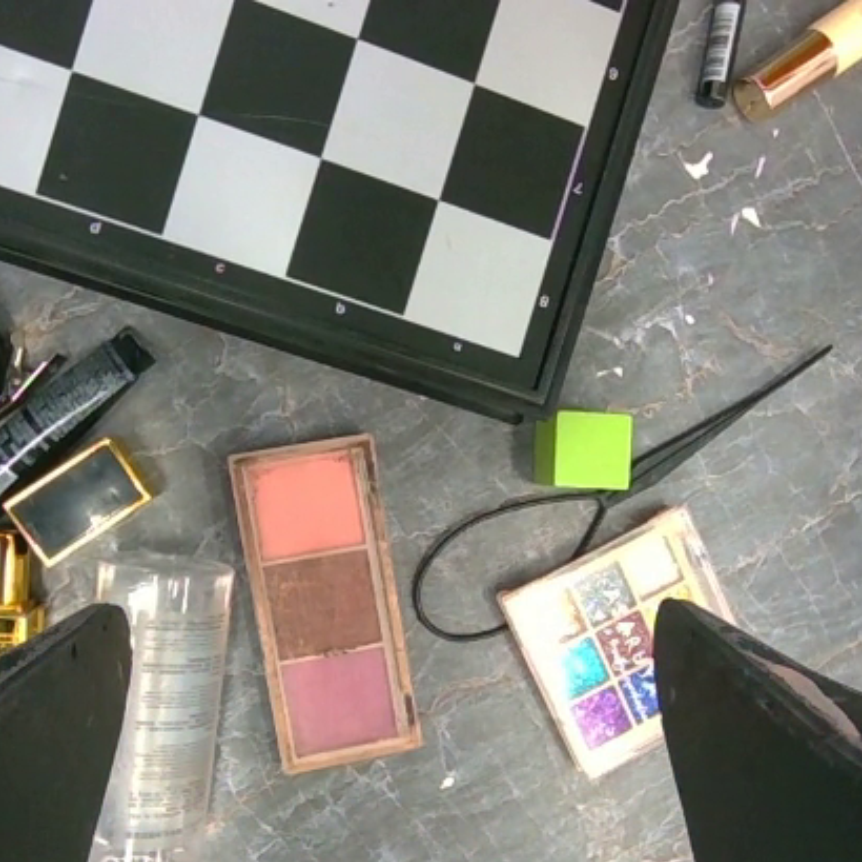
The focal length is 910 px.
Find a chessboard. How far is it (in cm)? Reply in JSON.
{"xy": [188, 167], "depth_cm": 25.2}
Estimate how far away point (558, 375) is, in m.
0.27
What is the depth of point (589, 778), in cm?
31.9
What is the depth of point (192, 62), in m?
0.25
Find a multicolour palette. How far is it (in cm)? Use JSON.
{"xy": [608, 638], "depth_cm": 31.0}
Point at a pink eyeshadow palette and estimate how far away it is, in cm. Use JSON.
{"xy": [324, 600], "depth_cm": 29.6}
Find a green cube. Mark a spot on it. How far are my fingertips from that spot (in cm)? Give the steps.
Where the fingertips would meet: at (387, 621), depth ≈ 14.9 cm
Green cube: at (581, 448), depth ≈ 28.7 cm
Ahead = object depth − fingertip depth = 28.7 − 14.9 = 13.8 cm
Right of the fingertips ≈ 5.9 cm
Down from the fingertips ≈ -3.7 cm
Straight-line distance = √(ahead² + right² + down²) = √(13.8² + 5.9² + (-3.7)²) = 15.5 cm
